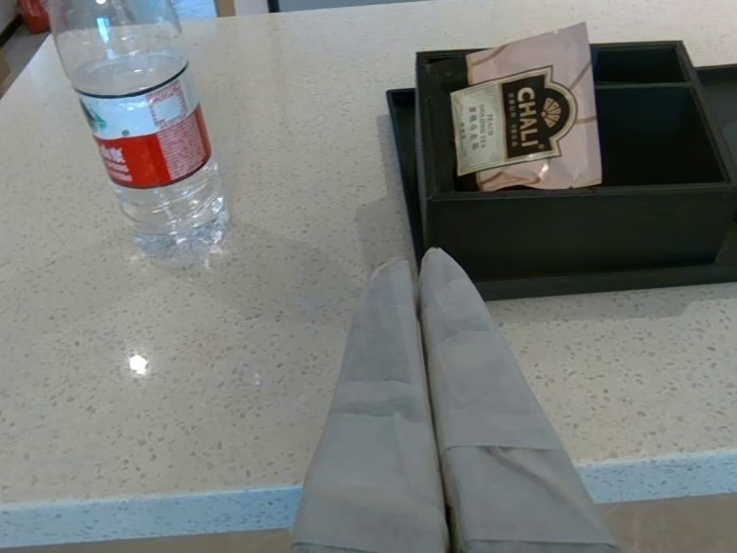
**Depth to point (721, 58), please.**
~0.591 meters

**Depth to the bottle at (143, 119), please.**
~0.341 meters

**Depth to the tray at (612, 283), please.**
~0.365 meters

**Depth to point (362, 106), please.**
~0.558 meters

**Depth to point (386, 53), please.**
~0.636 meters

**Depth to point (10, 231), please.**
~0.446 meters

